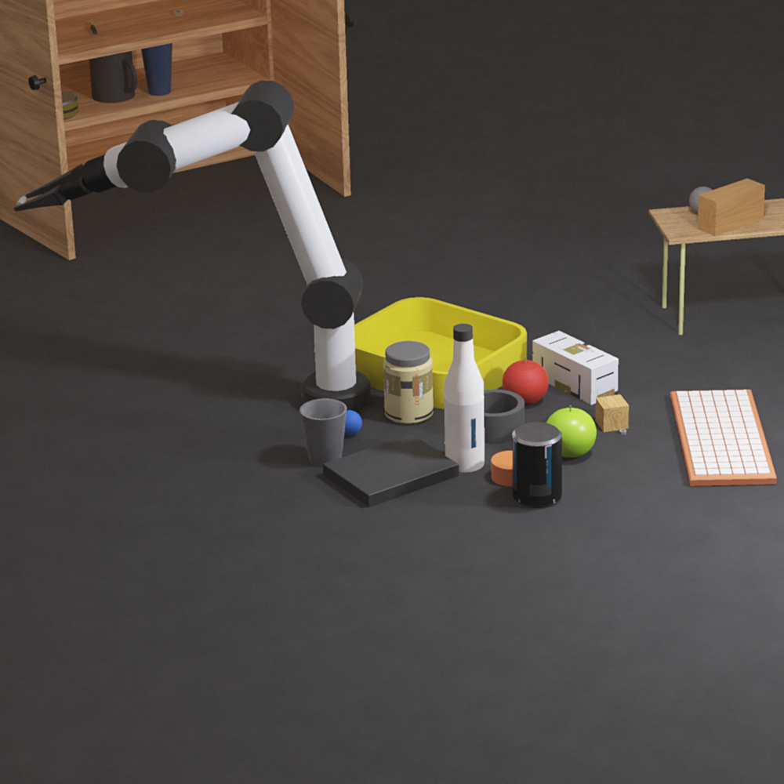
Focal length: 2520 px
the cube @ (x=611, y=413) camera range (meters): 4.0
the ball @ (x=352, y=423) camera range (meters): 4.0
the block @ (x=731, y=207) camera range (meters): 4.2
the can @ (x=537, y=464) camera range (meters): 3.7
